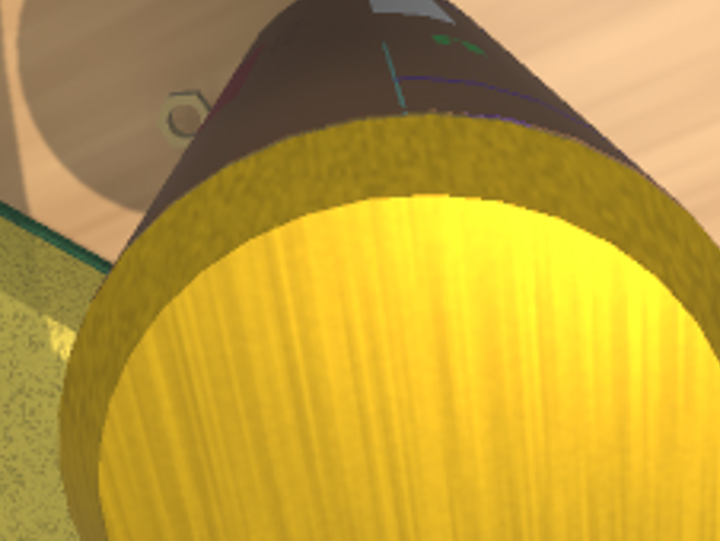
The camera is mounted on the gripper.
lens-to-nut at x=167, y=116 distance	0.19 metres
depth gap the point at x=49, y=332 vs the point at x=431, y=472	0.10 metres
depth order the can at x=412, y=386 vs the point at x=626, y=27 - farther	The point at x=626, y=27
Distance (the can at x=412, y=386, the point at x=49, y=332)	0.12 metres
